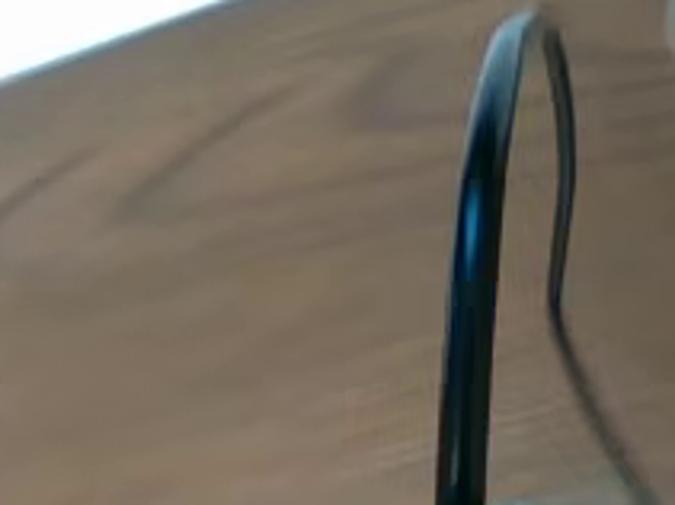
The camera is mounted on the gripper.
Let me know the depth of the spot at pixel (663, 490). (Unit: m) 0.443
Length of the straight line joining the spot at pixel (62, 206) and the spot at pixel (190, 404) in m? 0.141
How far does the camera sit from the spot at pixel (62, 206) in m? 0.593
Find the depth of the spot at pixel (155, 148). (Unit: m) 0.581
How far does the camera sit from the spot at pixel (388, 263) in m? 0.516
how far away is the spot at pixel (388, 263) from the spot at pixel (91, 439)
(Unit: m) 0.179
